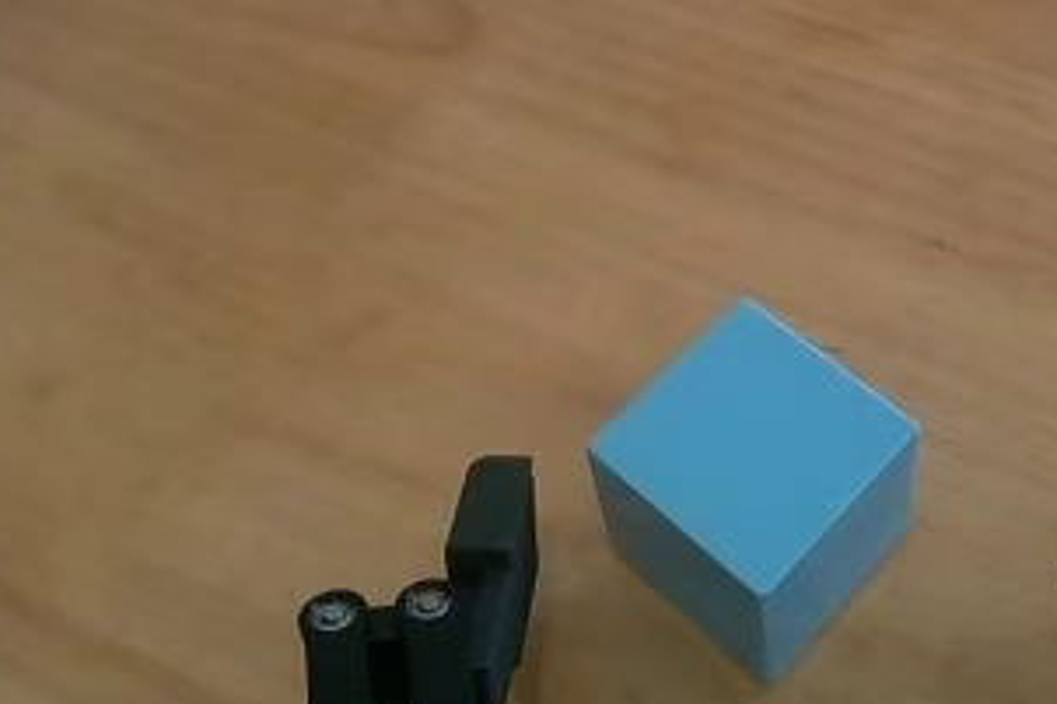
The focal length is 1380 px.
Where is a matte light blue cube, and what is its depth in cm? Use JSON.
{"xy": [757, 471], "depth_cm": 16.6}
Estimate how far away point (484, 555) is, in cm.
15.7
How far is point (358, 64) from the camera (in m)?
0.26
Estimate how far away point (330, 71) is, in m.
0.26
